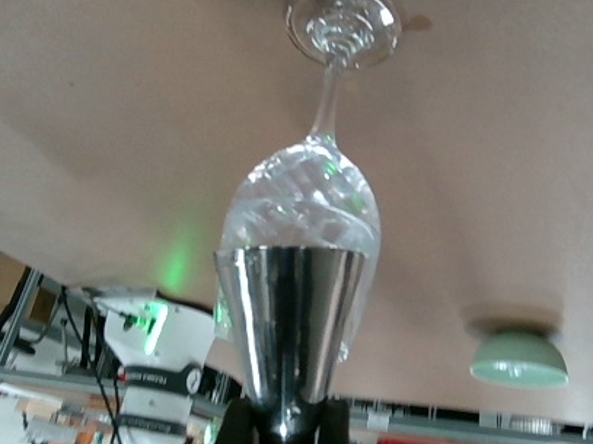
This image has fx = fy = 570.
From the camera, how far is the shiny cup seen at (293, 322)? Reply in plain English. The camera sees the shiny cup seen at (293, 322) at a depth of 13.4 centimeters.
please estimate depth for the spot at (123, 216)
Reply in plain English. The picture puts the spot at (123, 216) at a depth of 66.5 centimeters.
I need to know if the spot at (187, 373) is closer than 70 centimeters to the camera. no
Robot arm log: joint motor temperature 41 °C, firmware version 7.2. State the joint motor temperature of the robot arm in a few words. 41 °C
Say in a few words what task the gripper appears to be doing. Pouring from a metal jigger
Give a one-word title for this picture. Bartending
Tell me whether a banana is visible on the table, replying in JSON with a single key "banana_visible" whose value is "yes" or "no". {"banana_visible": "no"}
